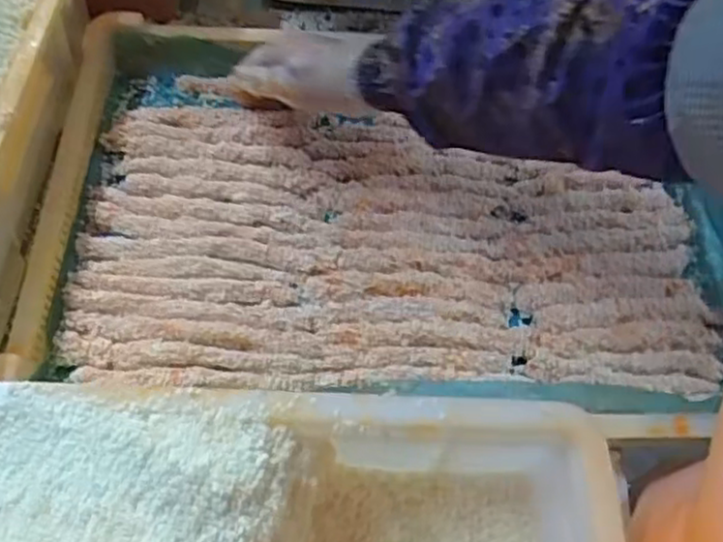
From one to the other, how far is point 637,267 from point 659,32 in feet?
0.923

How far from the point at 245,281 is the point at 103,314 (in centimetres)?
11.5

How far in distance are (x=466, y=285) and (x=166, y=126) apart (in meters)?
0.315

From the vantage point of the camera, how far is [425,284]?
59.9 cm

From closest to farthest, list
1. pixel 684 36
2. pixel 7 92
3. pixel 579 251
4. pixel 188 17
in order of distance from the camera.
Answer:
pixel 684 36
pixel 7 92
pixel 579 251
pixel 188 17

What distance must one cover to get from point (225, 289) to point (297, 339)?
2.86 inches

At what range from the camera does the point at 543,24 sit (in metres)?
0.450

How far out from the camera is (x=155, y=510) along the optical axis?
15.73 inches

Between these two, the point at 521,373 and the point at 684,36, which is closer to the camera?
the point at 684,36

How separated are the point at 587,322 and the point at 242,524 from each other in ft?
1.081

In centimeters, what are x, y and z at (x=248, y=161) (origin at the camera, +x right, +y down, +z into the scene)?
(-10.4, -10.1, 65.4)

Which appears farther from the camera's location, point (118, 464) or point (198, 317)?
point (198, 317)

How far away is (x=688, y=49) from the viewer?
1.214 feet

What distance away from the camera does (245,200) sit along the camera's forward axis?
63.0 cm

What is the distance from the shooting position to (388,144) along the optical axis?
0.670m

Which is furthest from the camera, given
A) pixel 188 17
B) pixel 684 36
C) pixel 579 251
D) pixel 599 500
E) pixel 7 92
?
pixel 188 17

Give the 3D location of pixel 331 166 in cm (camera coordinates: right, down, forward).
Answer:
(-2.8, -9.5, 65.5)

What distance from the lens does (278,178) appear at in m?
0.641

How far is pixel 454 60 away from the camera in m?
0.486

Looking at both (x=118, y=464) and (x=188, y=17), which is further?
(x=188, y=17)

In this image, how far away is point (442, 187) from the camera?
64.5 cm

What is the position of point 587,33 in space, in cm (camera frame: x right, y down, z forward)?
(13.9, -14.7, 44.4)

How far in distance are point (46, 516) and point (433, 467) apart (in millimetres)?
249
